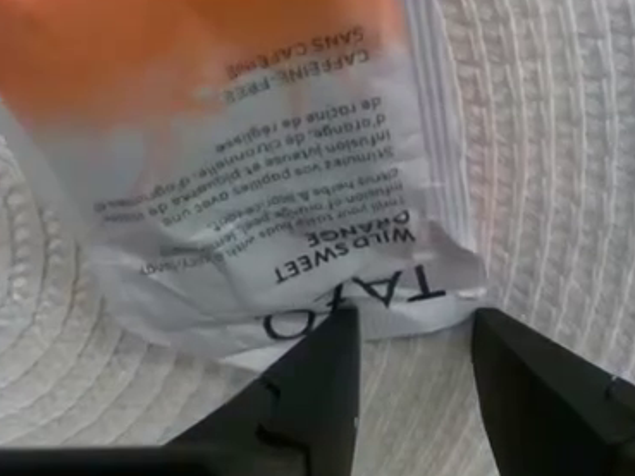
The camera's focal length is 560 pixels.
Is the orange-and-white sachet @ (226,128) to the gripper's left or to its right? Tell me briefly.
Easy: left.
